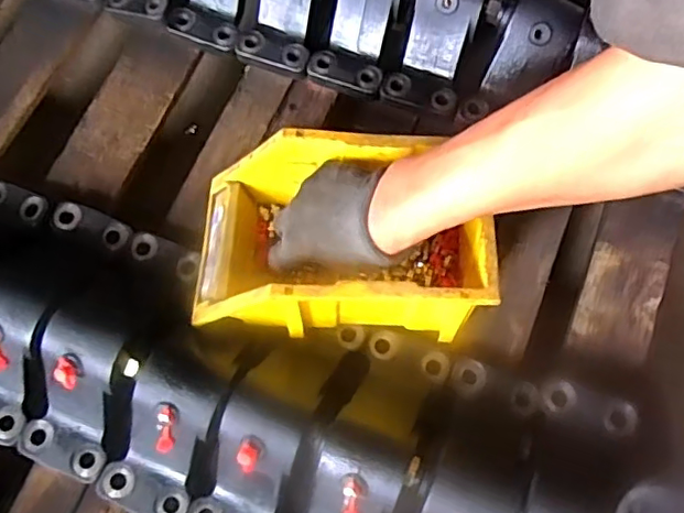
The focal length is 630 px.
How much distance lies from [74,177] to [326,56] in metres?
0.291

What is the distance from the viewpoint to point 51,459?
1.843 ft

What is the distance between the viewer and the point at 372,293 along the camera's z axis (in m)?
0.475

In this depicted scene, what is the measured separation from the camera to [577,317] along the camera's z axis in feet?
1.876

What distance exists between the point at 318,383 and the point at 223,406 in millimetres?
84

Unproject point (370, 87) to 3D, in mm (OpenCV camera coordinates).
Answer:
(31, -179, 664)

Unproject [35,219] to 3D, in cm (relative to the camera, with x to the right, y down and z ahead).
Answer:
(-29.9, -3.6, 62.8)

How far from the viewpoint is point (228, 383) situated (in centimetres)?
51.9

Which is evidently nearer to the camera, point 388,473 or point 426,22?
point 388,473

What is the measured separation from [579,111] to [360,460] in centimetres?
30.0

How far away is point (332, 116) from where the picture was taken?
2.223ft

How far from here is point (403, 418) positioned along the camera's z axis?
0.546 m

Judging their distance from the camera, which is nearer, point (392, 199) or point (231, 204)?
point (392, 199)

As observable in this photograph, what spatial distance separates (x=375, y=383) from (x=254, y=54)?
1.233ft

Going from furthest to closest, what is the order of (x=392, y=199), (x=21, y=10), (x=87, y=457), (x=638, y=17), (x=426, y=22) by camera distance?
(x=21, y=10) > (x=426, y=22) > (x=87, y=457) > (x=392, y=199) > (x=638, y=17)

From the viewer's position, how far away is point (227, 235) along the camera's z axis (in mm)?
574

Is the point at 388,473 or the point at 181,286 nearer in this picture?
the point at 388,473

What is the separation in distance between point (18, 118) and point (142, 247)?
220 mm

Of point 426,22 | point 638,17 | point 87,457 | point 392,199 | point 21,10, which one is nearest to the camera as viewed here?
point 638,17

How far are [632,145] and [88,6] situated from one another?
2.106ft

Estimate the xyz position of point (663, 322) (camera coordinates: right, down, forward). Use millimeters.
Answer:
(373, 76, 711)

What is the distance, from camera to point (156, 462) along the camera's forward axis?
1.803 ft

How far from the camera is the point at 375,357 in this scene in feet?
1.879
